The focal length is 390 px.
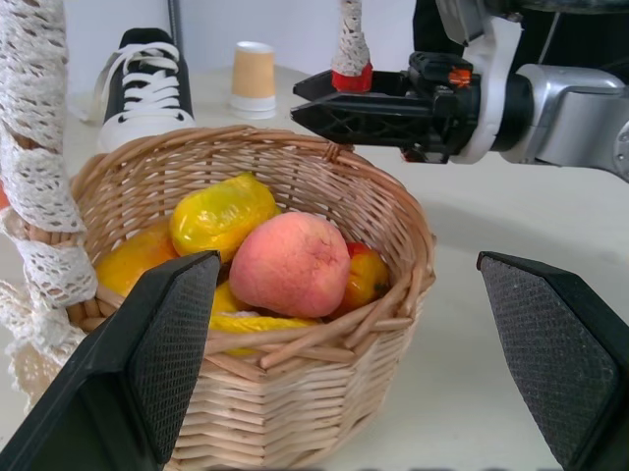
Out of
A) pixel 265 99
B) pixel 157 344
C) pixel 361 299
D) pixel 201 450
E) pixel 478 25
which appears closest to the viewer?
pixel 157 344

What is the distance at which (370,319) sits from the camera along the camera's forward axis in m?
0.143

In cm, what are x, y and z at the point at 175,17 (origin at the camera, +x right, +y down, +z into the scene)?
(-31.6, -50.6, 88.0)

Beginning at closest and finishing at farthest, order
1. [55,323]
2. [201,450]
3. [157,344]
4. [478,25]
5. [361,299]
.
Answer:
[157,344]
[55,323]
[201,450]
[478,25]
[361,299]

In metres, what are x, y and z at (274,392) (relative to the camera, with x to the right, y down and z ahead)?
(-0.014, 0.055, 0.138)

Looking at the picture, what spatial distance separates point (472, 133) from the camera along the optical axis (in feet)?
0.695

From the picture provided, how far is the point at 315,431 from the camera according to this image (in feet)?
0.567

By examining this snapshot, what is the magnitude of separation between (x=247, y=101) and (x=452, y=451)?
1.685 feet

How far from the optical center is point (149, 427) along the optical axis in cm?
6.4

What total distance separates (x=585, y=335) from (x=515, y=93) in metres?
0.181

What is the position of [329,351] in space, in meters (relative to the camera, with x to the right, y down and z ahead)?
(0.006, 0.041, 0.139)

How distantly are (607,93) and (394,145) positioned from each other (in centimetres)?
11.4

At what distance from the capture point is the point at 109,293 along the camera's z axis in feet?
0.447

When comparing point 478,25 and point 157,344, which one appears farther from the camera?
point 478,25

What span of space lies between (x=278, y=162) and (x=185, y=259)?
200mm

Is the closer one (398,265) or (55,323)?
(55,323)

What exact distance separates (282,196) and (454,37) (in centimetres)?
15.3

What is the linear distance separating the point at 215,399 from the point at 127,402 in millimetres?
86

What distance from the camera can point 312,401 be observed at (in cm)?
15.6

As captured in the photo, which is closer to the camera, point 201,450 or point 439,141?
point 201,450

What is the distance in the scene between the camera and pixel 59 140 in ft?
0.346

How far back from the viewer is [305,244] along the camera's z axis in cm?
19.9

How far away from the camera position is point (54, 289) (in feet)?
0.402
